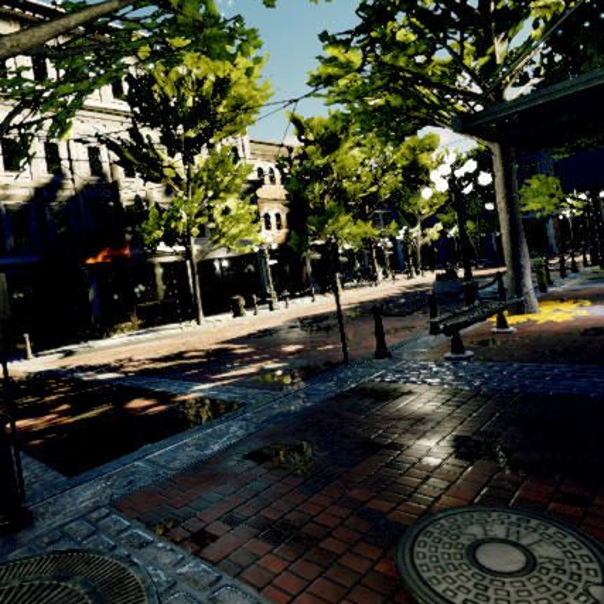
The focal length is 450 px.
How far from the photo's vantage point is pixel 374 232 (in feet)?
91.9

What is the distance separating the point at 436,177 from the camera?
10.0 m

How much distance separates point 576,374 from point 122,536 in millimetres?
5035

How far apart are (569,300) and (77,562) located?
37.7 feet

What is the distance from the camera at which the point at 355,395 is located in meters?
5.88

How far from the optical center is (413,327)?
11.4m

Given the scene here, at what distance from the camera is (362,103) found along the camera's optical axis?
10.2 m

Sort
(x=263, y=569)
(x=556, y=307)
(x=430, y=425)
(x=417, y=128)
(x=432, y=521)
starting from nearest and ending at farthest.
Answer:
(x=263, y=569) → (x=432, y=521) → (x=430, y=425) → (x=556, y=307) → (x=417, y=128)

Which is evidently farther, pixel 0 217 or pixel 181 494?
pixel 0 217

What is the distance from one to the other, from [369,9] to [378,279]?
930 inches

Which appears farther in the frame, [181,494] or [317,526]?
[181,494]

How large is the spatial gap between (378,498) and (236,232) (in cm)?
1651

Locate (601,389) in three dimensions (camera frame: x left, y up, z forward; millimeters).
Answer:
(-3011, -862, 4897)

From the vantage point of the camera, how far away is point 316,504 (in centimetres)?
335

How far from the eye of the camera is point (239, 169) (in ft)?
60.0

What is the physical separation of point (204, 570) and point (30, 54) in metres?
3.13

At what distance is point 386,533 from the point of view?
2.92m

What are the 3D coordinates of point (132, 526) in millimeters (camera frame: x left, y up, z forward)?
(1225, -1595, 3279)

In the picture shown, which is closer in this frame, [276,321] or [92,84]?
[92,84]

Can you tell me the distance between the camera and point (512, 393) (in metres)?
5.20

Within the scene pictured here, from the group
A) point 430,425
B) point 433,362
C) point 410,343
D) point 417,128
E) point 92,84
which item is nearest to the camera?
point 92,84

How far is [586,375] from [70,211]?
18.9 m

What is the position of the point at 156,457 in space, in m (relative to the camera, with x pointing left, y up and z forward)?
(1.47, -1.54, 4.55)
